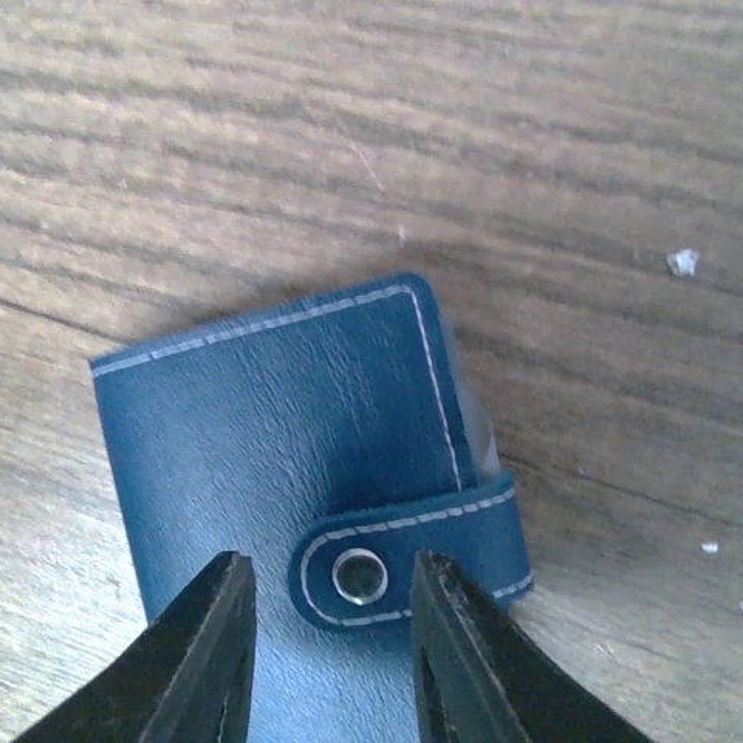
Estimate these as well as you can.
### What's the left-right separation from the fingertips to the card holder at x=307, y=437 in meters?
Left: 0.005 m.

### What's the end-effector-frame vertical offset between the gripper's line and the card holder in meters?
Up: 0.012 m.

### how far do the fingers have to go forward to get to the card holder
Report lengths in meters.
0.027 m.

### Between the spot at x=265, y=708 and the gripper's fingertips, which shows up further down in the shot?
The spot at x=265, y=708.

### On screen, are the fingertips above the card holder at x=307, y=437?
No.

